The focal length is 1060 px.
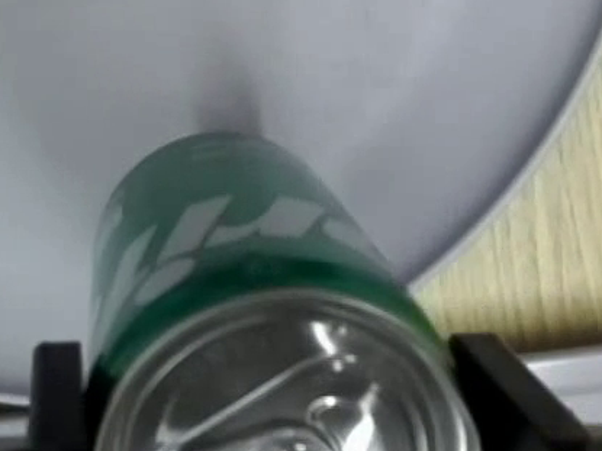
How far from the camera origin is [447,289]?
11.91 inches

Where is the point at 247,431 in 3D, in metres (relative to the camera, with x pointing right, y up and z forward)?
(-0.008, -0.029, 0.148)

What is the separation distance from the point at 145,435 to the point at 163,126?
0.142 meters

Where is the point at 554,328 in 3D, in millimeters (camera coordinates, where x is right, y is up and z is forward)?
(67, -29, 310)

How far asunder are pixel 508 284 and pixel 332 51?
0.268 feet

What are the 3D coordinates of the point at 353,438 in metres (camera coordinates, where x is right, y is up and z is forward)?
(0.007, -0.030, 0.150)

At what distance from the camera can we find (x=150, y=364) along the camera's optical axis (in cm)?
14.3

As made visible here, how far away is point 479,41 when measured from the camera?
275 millimetres

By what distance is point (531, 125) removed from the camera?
27.8 centimetres

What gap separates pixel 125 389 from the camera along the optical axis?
0.144 m

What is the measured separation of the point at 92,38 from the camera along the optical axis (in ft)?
0.871

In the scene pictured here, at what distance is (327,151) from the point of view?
28.1 cm

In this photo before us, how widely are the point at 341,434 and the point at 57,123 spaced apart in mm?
150

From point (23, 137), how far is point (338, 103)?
0.081 metres

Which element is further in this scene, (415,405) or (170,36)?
(170,36)

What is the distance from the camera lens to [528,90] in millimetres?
277

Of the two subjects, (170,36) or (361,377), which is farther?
(170,36)

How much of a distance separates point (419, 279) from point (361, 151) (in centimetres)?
3.6

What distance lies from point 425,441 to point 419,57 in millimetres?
144

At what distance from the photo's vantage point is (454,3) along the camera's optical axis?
0.272m

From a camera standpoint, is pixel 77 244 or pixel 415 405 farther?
pixel 77 244
